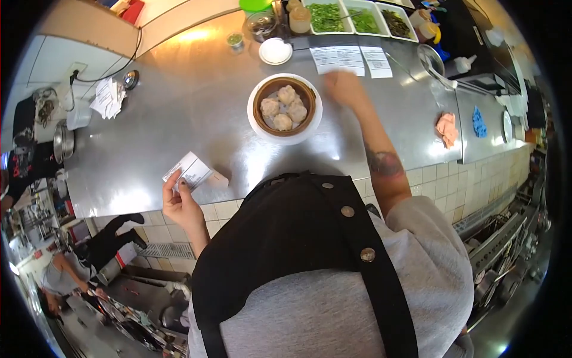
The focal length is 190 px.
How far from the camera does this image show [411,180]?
4.129 feet

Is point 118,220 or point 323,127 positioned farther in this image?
point 118,220

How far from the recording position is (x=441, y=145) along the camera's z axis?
0.442 meters

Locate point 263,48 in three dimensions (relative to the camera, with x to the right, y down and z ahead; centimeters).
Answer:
(-4.3, -34.6, 39.9)

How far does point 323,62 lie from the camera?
0.419 m

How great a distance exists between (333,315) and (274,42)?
555mm

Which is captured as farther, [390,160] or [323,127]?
[323,127]

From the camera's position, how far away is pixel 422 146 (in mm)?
450

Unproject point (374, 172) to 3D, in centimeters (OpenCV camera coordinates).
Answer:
(19.2, -1.4, 33.7)

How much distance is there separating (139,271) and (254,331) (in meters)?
2.597

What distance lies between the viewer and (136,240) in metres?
1.559

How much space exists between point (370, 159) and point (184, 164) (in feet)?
1.191

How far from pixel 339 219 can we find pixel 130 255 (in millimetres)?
2439

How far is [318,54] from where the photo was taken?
420 mm

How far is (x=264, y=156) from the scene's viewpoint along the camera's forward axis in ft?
1.646

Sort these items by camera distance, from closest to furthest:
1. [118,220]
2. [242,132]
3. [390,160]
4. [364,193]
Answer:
[390,160] → [242,132] → [364,193] → [118,220]

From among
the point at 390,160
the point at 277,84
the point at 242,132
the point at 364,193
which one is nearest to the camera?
the point at 390,160

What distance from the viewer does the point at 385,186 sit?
0.318m

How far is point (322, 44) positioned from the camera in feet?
1.347

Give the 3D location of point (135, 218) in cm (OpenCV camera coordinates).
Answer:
(-152.8, 41.7, 149.0)

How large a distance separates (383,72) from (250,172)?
0.498 m

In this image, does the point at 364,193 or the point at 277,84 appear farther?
the point at 364,193

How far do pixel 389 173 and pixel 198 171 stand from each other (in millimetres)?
369
